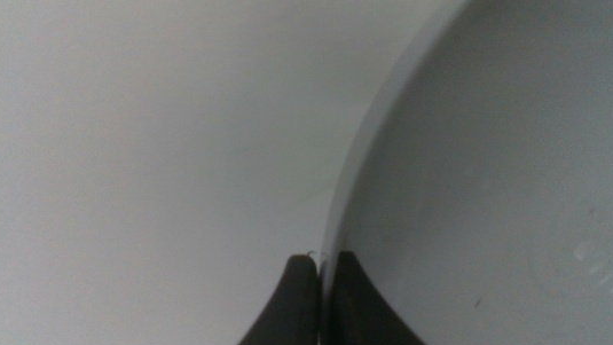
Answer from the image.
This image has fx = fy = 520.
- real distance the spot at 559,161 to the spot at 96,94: 19.0 cm
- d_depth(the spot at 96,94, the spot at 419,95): 10.7 cm
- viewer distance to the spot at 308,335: 8.8 cm
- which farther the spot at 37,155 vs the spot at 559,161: The spot at 37,155
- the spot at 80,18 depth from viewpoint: 22.7 cm
